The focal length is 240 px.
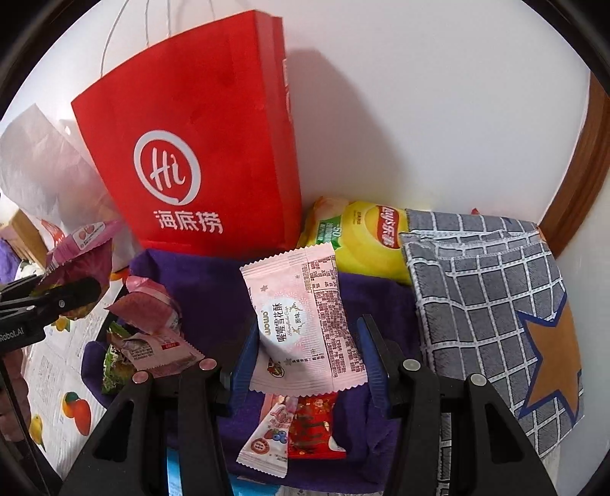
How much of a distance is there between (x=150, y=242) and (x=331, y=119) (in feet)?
0.926

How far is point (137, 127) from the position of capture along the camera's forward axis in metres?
0.139

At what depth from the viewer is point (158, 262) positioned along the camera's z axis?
275 mm

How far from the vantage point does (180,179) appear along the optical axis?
0.603 ft

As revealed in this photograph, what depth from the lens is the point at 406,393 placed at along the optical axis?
62mm

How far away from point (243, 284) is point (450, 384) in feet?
0.790

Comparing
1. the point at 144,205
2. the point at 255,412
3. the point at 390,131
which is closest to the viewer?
the point at 255,412

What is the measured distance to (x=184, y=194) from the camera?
0.650 feet

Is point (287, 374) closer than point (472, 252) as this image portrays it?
Yes

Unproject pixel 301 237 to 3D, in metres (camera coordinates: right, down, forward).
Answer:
(-0.010, -0.026, 0.281)

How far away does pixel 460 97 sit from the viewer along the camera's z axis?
183 millimetres

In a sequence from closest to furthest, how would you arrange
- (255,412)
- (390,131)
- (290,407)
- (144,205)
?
(290,407), (255,412), (144,205), (390,131)

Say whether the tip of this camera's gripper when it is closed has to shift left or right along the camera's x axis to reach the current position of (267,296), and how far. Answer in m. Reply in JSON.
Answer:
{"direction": "left", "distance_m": 0.022}

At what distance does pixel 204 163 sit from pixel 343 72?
173 mm

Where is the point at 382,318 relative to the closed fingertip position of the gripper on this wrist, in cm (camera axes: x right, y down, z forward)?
(7.0, 2.1, 8.9)

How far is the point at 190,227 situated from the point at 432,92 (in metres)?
0.315

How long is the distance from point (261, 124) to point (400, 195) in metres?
0.229

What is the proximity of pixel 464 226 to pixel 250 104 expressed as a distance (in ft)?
0.889

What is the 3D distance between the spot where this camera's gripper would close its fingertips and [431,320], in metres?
0.115

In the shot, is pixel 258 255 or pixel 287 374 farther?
pixel 258 255

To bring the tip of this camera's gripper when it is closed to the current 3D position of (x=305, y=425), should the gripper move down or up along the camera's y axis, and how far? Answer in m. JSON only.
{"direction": "down", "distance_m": 0.097}

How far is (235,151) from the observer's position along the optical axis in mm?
158

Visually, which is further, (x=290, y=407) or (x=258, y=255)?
(x=258, y=255)

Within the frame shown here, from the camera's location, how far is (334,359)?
0.318 feet

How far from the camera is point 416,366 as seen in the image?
2.78 inches

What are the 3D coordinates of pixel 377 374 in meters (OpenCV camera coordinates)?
(0.025, 0.042, 0.076)

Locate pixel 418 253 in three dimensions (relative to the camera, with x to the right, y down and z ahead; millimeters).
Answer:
(110, -6, 219)
